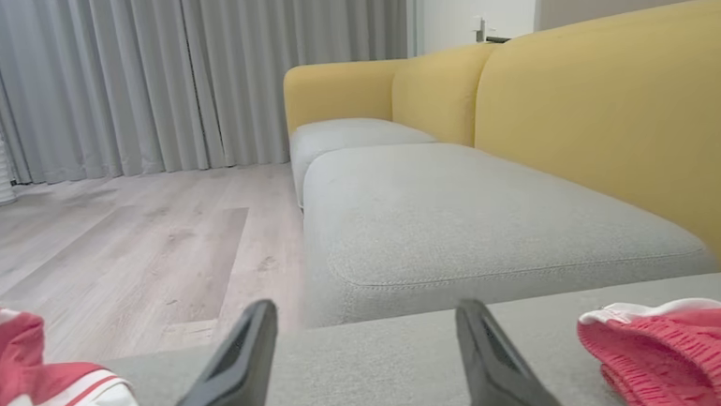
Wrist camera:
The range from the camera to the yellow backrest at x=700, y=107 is 73 centimetres.
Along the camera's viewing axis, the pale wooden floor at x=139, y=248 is 180 centimetres out.
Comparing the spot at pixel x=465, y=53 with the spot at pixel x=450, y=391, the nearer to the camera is the spot at pixel x=450, y=391.
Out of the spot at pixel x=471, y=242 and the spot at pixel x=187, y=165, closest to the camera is the spot at pixel x=471, y=242.
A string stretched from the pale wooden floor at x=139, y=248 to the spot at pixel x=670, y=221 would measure 175 centimetres.
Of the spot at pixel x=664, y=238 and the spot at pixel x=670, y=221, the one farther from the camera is the spot at pixel x=670, y=221.
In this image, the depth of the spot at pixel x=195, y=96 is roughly 345 centimetres.
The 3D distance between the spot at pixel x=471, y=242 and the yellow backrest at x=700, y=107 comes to 45 centimetres.
